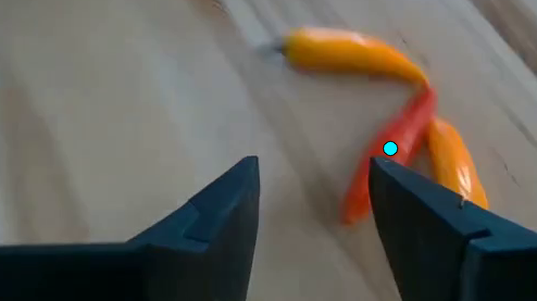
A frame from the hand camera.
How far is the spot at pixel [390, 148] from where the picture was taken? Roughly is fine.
12 cm

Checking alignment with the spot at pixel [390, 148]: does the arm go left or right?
Right

